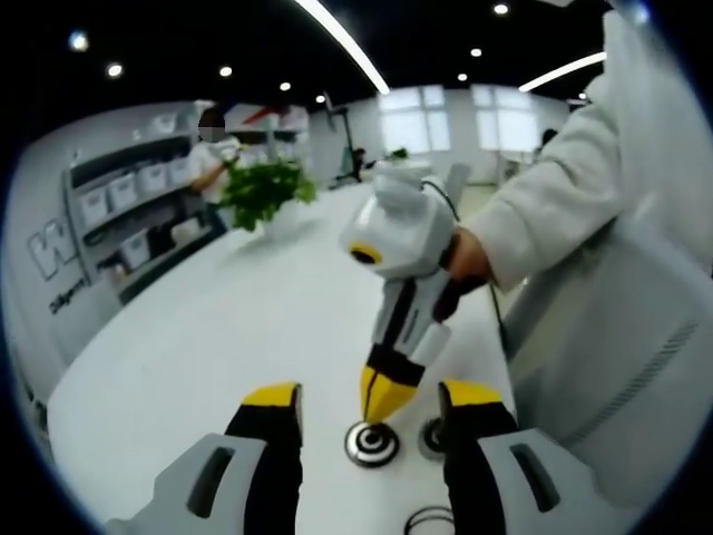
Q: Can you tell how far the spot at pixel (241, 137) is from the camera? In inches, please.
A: 100.1 in
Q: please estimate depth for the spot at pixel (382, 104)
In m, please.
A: 4.196 m
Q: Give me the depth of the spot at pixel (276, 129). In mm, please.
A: 2982 mm
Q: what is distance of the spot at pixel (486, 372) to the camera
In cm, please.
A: 22.2 cm
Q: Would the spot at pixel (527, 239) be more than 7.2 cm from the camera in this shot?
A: yes
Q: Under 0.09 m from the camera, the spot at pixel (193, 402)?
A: no
